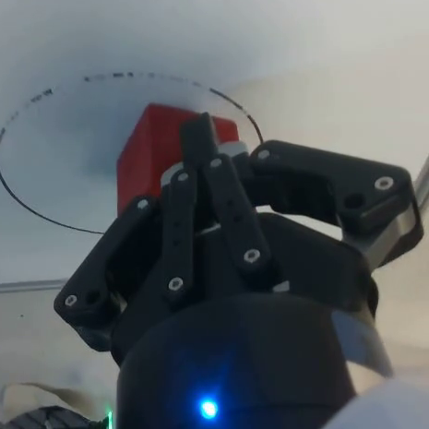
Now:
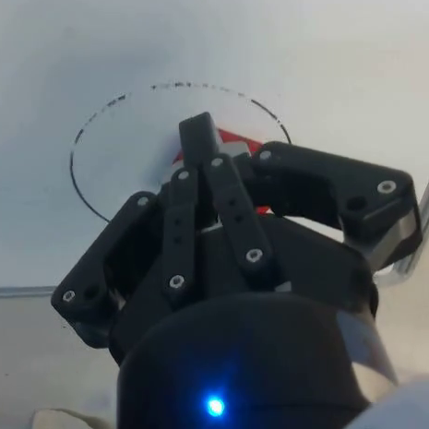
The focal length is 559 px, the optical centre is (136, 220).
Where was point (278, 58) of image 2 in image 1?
[240, 41]
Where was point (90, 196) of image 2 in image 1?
[27, 197]
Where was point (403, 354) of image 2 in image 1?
[384, 326]
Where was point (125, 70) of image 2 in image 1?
[48, 60]
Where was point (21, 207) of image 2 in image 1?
out of view
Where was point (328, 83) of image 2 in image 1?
[304, 67]
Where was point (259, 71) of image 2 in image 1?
[218, 57]
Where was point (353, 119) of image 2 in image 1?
[335, 106]
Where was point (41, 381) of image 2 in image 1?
[6, 362]
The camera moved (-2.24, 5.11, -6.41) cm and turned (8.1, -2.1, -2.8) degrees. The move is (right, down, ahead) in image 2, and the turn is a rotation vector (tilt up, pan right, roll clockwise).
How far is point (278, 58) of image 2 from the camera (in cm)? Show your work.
Same point in image 1: (240, 41)
Lens distortion: small
With the camera's turn undone = (240, 41) rotated by (-8.1, 2.1, 2.8) degrees = (264, 129)
Parallax in y = 129 - 58 = 71 px
Pixels from centre = 129 - 220 = -91 px
Depth = (focal length × move down - pixels from centre × move ahead) / parallax = (559 × 5.11 - (-91) × (-6.41)) / 71 = (2856.49 - 583.31) / 71 = 2273.18 / 71 = 32.0 cm
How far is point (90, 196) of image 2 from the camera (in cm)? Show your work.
Same point in image 1: (27, 197)
Lens distortion: small
With the camera's turn undone = (27, 197) rotated by (-8.1, 2.1, 2.8) degrees = (47, 271)
Parallax in y = 271 - 196 = 75 px
Pixels from centre = 271 - 220 = 51 px
Depth = (focal length × move down - pixels from centre × move ahead) / parallax = (559 × 5.11 - 51 × (-6.41)) / 75 = (2856.49 - (-326.91)) / 75 = 3183.4 / 75 = 42.4 cm
